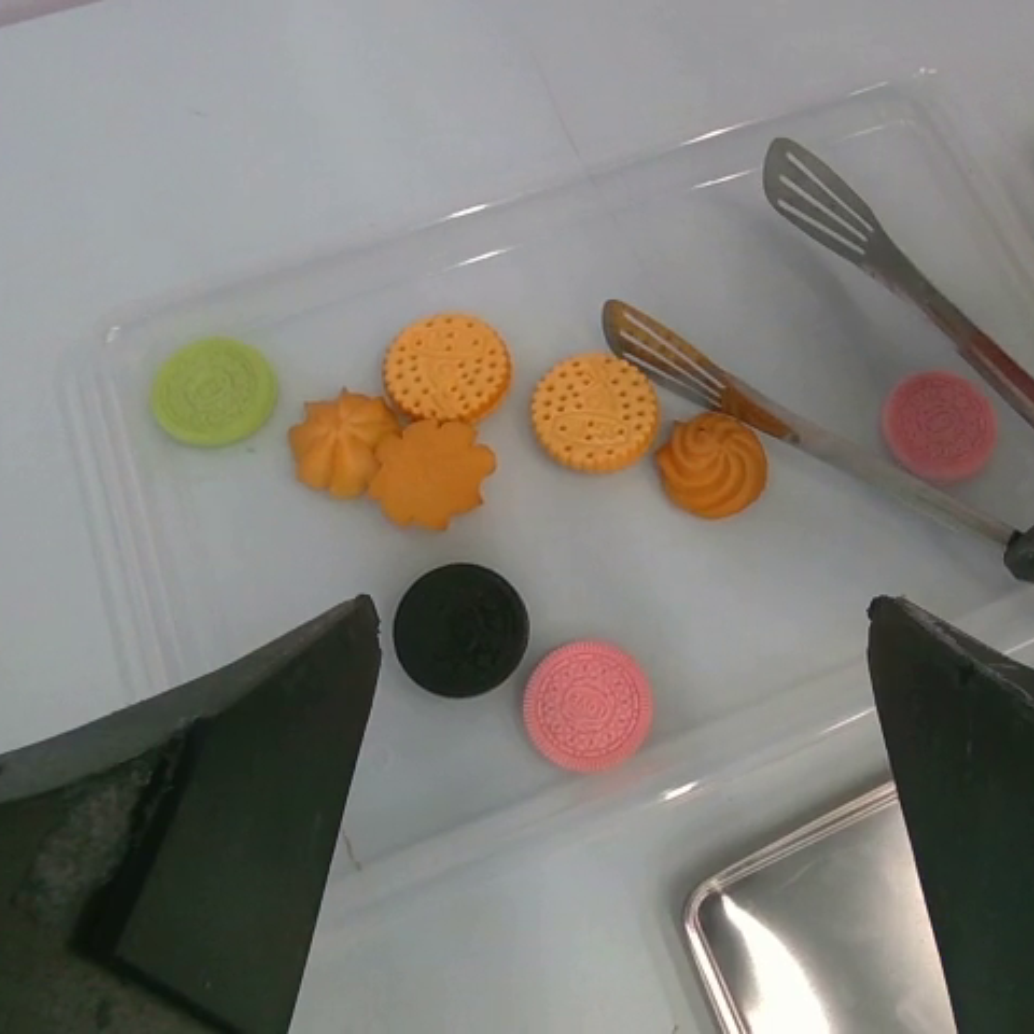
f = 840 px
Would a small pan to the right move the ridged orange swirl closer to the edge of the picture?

no

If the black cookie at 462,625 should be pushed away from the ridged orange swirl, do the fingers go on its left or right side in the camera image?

right

